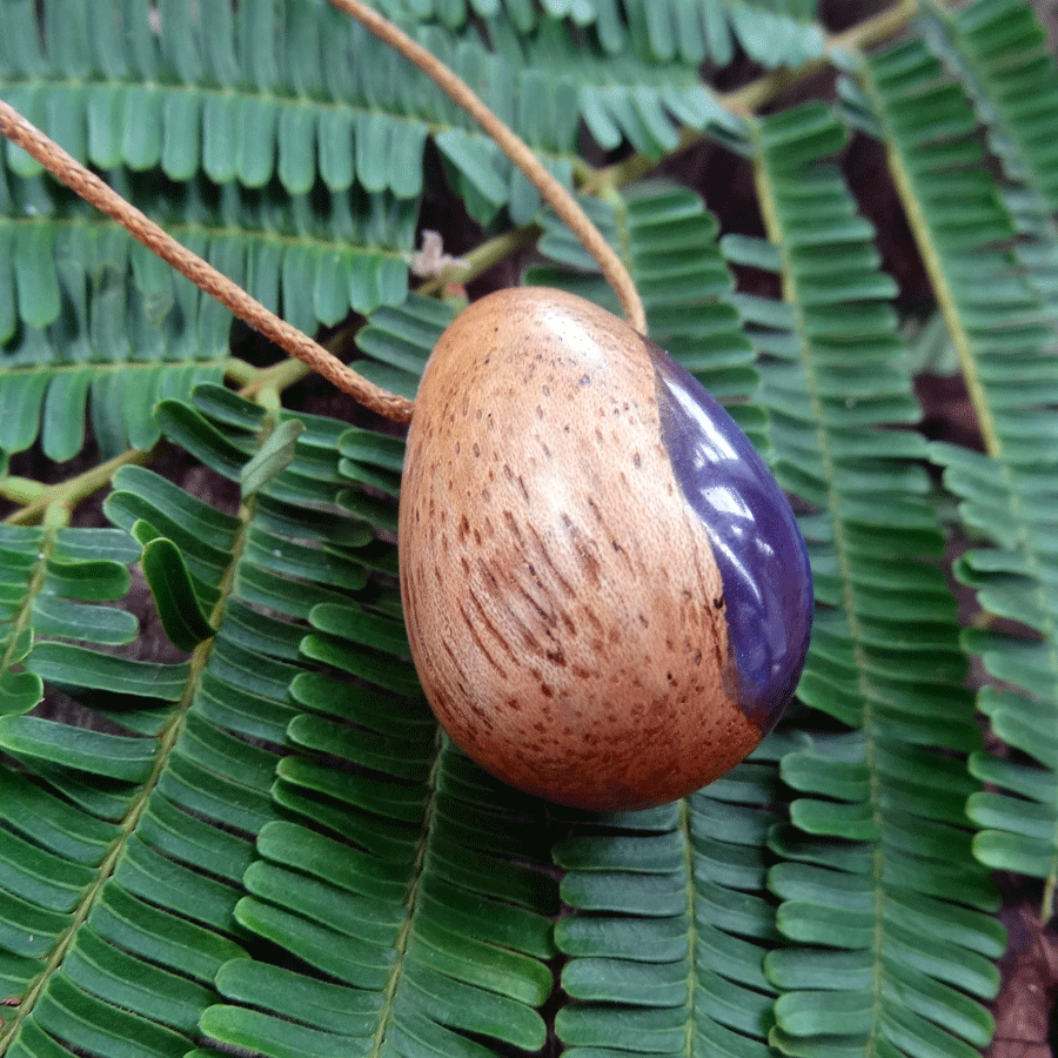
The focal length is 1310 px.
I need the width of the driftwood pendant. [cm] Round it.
3 centimeters, roughly.
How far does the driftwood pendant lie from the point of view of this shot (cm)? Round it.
Depth: 10 centimeters.
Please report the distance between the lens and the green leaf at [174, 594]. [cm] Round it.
That's 11 centimeters.
